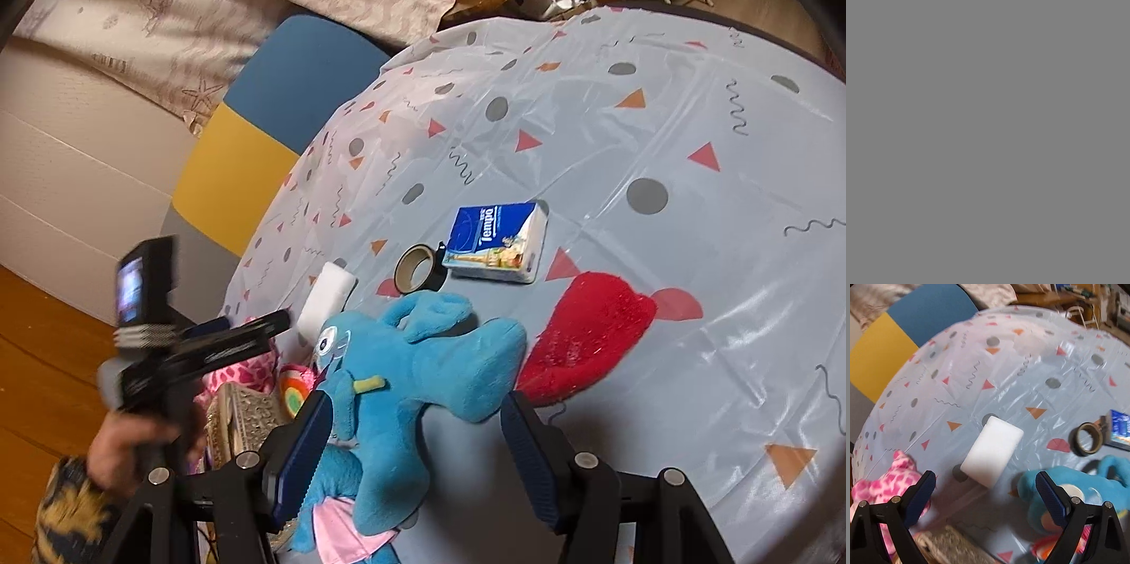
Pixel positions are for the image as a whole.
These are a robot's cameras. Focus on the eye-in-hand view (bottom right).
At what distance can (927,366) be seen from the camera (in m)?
0.35

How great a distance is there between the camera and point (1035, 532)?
12.5cm

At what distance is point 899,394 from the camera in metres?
0.35

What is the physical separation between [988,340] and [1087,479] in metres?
0.31

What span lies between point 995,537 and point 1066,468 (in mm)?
137

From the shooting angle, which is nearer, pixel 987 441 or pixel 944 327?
pixel 987 441

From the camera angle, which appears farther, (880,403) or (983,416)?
(880,403)

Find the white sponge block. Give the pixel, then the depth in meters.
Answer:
(992,451), 0.173 meters

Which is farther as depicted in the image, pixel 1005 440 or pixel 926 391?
pixel 926 391

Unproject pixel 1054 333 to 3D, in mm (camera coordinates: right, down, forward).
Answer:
(152, -217, 231)

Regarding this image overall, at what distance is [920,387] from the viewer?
0.33 meters

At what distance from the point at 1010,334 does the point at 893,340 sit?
1.723ft

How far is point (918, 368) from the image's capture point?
372 mm

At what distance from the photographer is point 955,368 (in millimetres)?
287

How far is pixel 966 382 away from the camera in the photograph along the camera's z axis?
26.5 cm

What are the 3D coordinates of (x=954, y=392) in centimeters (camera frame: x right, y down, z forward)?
(-7.5, -6.9, 27.3)

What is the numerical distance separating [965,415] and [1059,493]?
20.2cm

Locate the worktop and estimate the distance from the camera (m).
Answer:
(1029, 374), 0.225 m

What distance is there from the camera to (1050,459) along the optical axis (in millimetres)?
164
